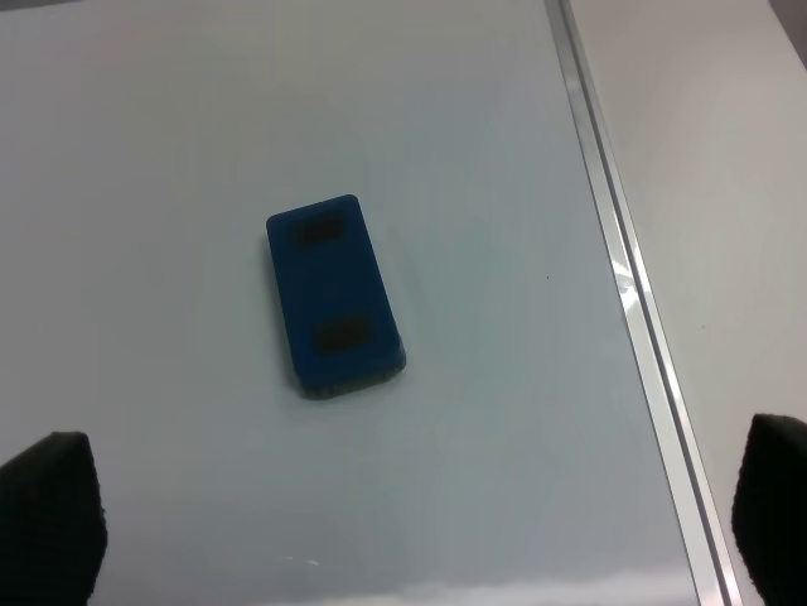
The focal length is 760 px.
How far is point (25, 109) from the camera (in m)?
0.549
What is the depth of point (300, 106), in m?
0.521
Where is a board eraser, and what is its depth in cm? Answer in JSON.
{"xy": [334, 294], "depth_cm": 40.1}
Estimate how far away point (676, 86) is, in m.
0.497
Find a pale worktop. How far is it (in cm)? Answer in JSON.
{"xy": [719, 191], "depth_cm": 44.2}
